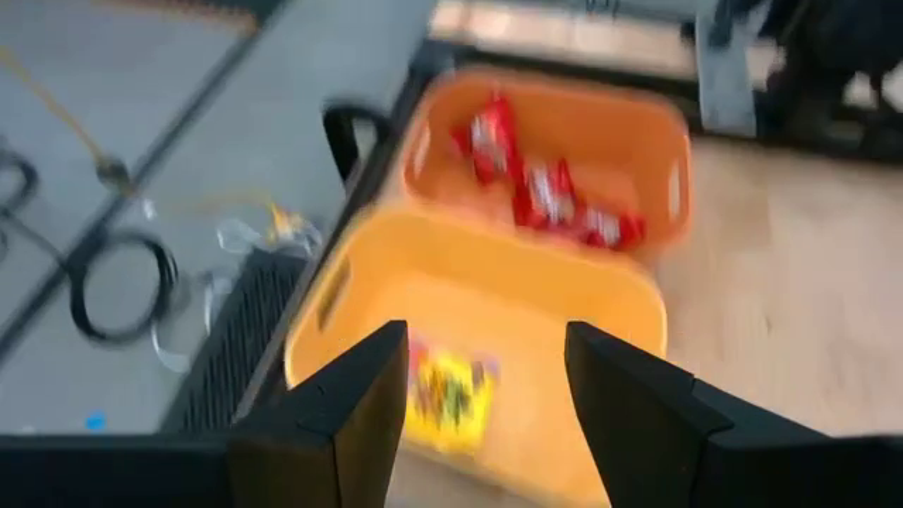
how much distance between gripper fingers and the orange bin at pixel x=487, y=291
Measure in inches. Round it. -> Something like 9 in.
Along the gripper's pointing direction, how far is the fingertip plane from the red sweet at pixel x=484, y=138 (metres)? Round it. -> 0.30 m.
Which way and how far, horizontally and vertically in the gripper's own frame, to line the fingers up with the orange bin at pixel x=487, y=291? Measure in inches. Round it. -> Shift 1 in right and 3 in down.
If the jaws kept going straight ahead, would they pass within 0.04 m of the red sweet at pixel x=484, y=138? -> yes
